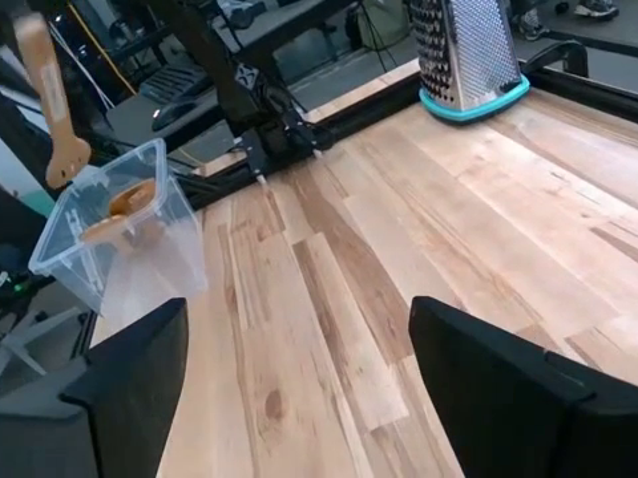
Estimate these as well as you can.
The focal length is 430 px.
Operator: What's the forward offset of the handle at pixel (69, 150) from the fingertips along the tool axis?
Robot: 24.5cm
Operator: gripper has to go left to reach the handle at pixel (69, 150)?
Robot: Yes
